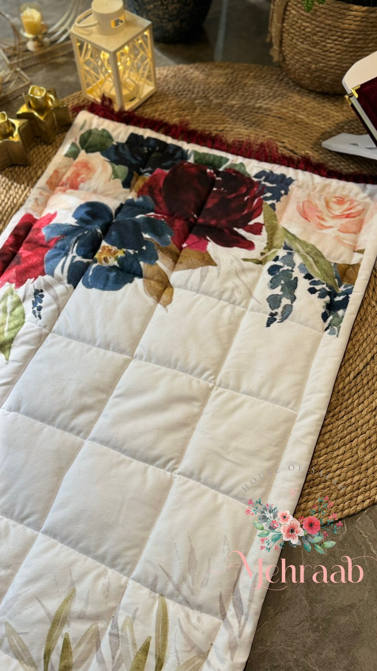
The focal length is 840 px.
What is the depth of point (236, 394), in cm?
112.0
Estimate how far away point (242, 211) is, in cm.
125.4
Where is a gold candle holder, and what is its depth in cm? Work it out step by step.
Location: (44, 112)
Edges: (29, 88), (57, 133)
Size in the image = √((57 - 29)² + (133 - 88)²) = 53 px
Actual size ≈ 8.5 cm
Depth = focal length · actual size / size in the image = 840 · 8.5 / 53 = 134.7 cm
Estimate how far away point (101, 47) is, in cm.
129.5
